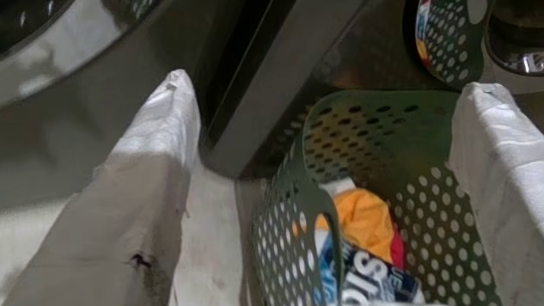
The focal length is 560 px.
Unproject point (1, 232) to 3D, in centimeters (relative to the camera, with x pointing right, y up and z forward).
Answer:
(-36.2, -10.5, 74.7)

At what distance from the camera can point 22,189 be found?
0.663m

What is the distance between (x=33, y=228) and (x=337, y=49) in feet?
1.598

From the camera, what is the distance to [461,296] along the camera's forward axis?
2.397ft

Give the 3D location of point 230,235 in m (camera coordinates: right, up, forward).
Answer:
(-0.064, -0.122, 0.847)

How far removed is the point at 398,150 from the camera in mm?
777

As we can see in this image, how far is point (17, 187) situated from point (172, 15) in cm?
33.4

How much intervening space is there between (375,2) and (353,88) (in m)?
0.159

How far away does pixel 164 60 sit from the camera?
519 millimetres

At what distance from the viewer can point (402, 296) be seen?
2.462 ft

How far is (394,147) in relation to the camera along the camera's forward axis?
0.770m

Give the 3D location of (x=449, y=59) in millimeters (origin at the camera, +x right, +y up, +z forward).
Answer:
(187, 100, 587)

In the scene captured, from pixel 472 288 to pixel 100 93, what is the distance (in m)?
0.512

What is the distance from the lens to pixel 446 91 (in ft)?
2.218

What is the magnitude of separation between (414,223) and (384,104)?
0.217 m

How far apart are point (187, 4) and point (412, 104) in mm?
345

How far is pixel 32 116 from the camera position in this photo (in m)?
0.528

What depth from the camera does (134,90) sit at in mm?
549
